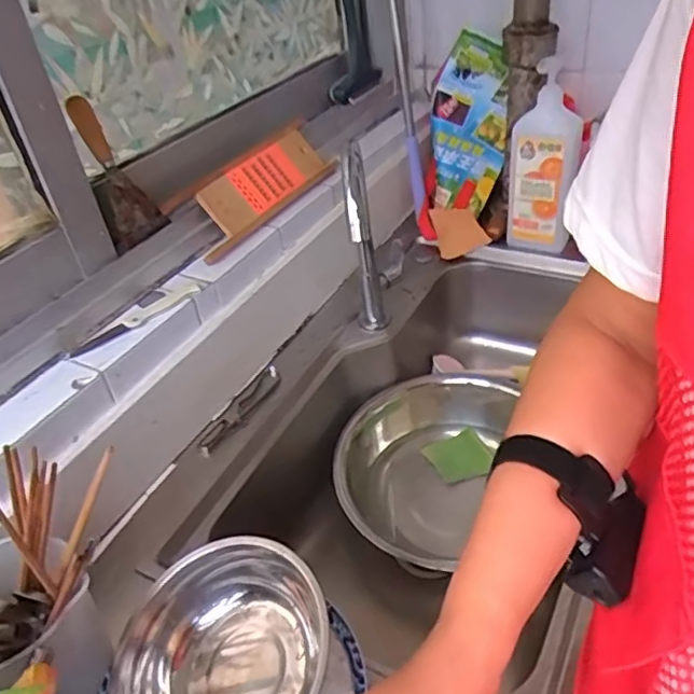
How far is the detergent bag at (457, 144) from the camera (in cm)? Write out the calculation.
Edges: (477, 31), (452, 259)
Real size ~ 42.0 cm
Size in the image = sqrt((477 - 452)**2 + (259 - 31)**2) = 229 px
Focal length ~ 630 px
Distance from the camera = focal length * real size / size in the image = 630 * 42.0 / 229 = 115.5 cm
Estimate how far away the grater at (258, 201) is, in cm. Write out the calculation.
Edges: (204, 261), (333, 160)
Real size ~ 23.9 cm
Size in the image = sqrt((333 - 204)**2 + (261 - 160)**2) = 164 px
Distance from the camera = focal length * real size / size in the image = 630 * 23.9 / 164 = 91.8 cm
